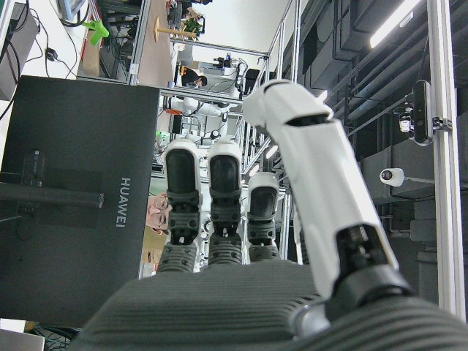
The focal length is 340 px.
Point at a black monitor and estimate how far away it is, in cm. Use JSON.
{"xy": [80, 137], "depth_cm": 74.8}
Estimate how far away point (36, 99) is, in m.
0.757
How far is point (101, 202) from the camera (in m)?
0.675
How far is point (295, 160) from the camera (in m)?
0.116
